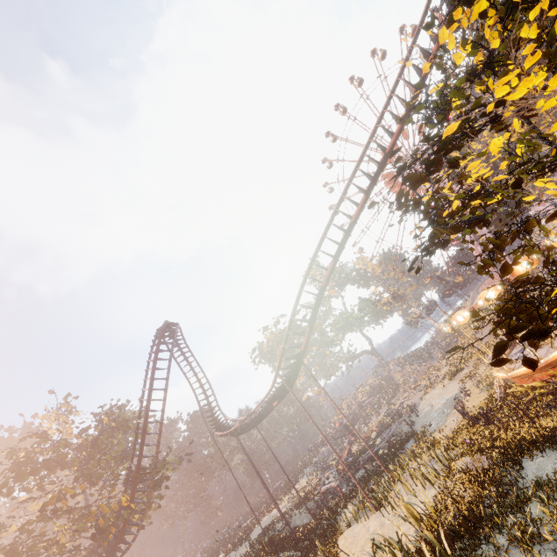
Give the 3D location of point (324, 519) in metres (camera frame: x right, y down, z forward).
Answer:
(3.61, 18.99, 22.11)

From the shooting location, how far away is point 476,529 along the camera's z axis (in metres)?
7.46

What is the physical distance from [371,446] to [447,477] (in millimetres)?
17152

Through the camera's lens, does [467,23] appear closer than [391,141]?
Yes

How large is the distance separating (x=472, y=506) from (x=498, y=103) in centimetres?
1212

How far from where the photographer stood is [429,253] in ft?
15.6

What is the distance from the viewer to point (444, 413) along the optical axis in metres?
22.4

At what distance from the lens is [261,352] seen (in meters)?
57.4

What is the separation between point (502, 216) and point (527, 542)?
32650 mm

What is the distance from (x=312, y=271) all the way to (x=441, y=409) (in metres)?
54.0

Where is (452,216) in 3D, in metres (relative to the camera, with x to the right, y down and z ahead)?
(3.09, -1.11, 5.00)

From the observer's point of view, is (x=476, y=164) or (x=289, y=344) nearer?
(x=476, y=164)

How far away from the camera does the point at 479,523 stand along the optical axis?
7.27 m

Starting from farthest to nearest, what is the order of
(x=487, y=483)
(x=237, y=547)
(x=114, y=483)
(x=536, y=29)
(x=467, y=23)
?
1. (x=237, y=547)
2. (x=114, y=483)
3. (x=487, y=483)
4. (x=467, y=23)
5. (x=536, y=29)

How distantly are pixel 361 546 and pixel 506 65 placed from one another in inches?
713

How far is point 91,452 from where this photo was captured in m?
23.6

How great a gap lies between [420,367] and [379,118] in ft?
163

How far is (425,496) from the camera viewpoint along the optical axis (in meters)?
11.6

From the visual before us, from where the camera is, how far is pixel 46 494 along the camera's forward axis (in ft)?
69.6

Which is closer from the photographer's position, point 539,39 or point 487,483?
point 539,39

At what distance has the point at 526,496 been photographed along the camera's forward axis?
725 centimetres

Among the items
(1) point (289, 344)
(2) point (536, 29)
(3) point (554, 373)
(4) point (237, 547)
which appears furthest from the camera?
(1) point (289, 344)

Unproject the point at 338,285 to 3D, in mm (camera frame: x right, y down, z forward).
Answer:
(15403, 1741, 72197)
